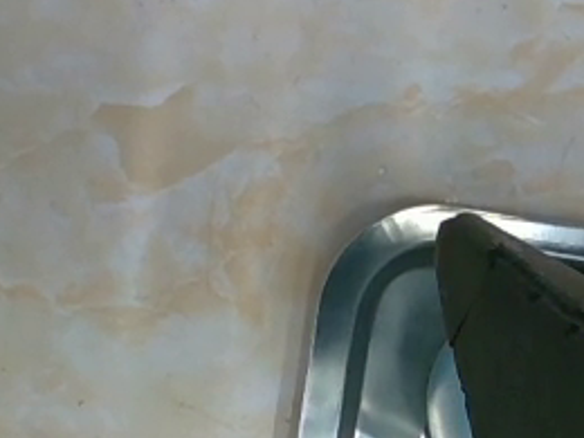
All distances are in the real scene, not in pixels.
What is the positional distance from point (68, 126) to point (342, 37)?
0.088 m

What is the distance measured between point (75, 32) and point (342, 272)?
107 mm

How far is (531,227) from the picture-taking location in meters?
0.278

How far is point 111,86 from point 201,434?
4.26 inches

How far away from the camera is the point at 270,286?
0.891ft

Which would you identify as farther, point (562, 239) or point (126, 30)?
point (562, 239)

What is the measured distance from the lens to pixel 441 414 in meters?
0.262

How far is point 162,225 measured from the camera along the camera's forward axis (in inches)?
10.37

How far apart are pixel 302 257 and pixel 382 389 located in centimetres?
4.7

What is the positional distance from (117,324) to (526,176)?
0.135 m

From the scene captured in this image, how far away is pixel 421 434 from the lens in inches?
11.13

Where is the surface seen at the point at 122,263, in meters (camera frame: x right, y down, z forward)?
(-0.051, 0.013, 0.262)

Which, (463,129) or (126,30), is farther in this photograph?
(463,129)

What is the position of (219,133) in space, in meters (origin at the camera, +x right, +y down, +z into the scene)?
(-0.022, -0.026, 0.265)

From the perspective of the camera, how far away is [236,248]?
0.269 metres

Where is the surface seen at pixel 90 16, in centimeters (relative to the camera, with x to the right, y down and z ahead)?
(-6.0, -6.1, 25.4)

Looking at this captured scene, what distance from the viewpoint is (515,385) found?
0.404 ft

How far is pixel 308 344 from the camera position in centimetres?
27.5

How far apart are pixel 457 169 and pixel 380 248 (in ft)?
0.120

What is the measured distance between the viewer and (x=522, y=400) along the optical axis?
0.396 feet
